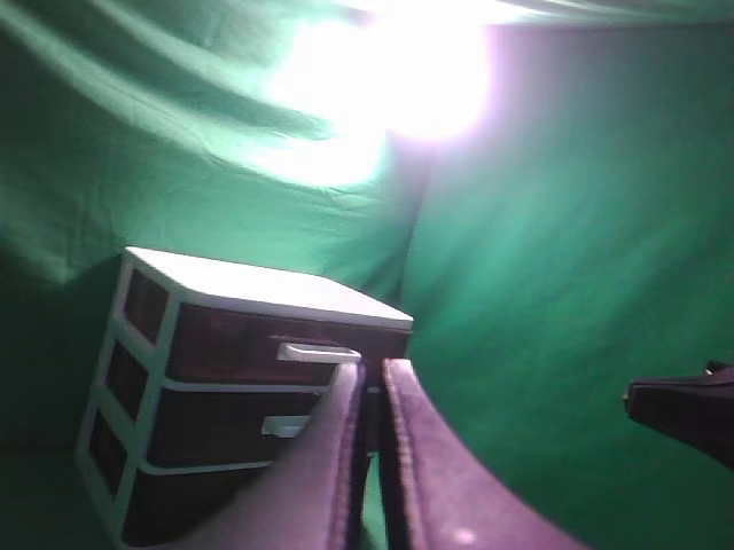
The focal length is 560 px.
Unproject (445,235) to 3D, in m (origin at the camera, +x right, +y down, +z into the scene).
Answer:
(0.141, -0.037, 1.005)

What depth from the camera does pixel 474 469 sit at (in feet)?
0.283

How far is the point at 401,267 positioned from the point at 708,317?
0.520 meters

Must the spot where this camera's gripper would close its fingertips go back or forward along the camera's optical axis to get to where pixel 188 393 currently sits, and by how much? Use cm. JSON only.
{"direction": "forward", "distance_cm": 48.9}

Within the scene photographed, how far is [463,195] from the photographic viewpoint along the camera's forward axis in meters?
0.981

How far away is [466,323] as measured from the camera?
951 mm

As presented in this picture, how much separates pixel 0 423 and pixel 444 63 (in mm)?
863

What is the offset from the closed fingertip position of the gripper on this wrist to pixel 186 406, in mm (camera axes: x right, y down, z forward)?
(-197, 126, 490)

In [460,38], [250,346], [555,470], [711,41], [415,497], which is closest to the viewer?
[415,497]

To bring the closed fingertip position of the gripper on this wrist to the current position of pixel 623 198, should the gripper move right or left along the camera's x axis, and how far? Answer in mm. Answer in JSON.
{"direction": "right", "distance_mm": 349}

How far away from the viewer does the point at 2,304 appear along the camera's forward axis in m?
0.675

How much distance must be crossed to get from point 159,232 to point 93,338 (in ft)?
0.539

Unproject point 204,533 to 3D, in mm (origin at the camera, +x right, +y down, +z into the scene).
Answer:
(-19, 33, 69)

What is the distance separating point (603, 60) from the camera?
81.6 centimetres

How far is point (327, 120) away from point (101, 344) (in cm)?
46.9

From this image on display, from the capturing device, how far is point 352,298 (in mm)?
840

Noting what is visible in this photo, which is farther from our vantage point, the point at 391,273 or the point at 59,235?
the point at 391,273

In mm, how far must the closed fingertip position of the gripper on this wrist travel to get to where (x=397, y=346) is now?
660

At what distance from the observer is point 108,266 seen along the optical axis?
74.8 centimetres

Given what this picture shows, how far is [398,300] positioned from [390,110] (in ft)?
1.157

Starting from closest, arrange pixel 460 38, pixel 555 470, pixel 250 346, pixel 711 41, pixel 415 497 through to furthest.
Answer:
1. pixel 415 497
2. pixel 250 346
3. pixel 711 41
4. pixel 555 470
5. pixel 460 38

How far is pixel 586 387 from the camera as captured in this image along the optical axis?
791mm

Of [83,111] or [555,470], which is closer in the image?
[83,111]

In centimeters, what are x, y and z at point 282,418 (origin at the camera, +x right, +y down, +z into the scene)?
(-10.1, 19.7, 68.3)

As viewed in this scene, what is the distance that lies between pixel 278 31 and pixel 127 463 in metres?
0.601

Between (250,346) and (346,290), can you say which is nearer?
(250,346)

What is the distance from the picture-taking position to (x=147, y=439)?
59.8 cm
